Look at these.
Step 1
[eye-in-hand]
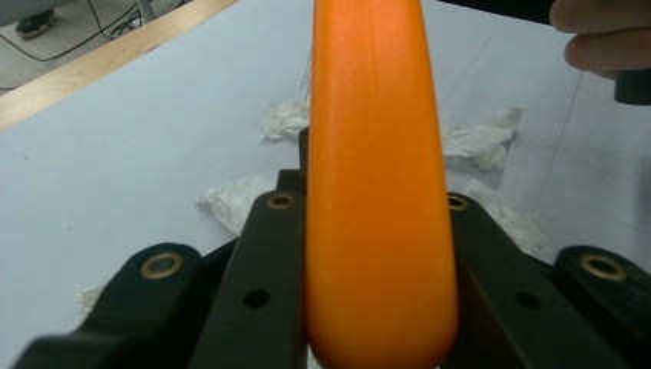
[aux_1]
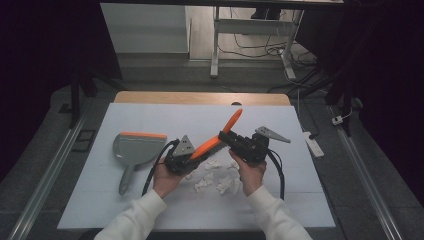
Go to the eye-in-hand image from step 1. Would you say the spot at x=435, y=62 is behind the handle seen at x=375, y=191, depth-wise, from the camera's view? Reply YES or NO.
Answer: YES.
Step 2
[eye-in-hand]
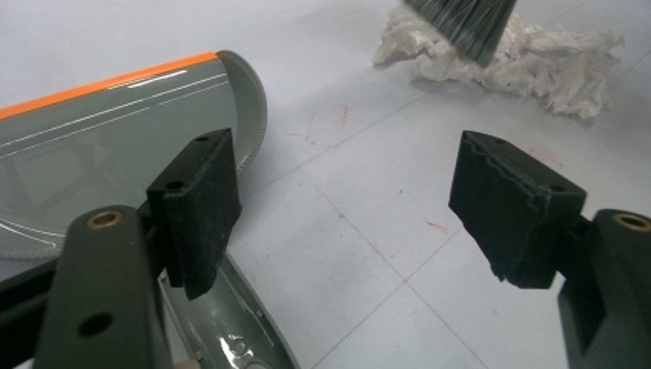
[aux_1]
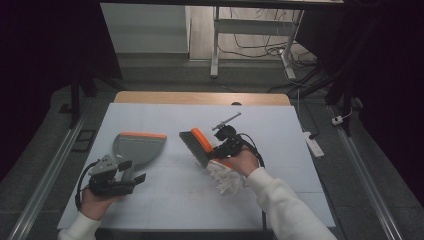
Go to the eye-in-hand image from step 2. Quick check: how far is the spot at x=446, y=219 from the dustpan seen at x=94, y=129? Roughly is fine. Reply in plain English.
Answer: The Euclidean distance from the spot at x=446, y=219 to the dustpan seen at x=94, y=129 measures 0.22 metres.
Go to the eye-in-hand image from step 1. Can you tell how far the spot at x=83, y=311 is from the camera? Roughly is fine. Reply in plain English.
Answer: The depth of the spot at x=83, y=311 is 0.19 metres.
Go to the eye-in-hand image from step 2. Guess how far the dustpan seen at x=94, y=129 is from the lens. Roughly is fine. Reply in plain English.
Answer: The distance between the lens and the dustpan seen at x=94, y=129 is 0.21 metres.
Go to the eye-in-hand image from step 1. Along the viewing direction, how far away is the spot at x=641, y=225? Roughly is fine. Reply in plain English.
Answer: The spot at x=641, y=225 has a depth from the camera of 0.21 metres.
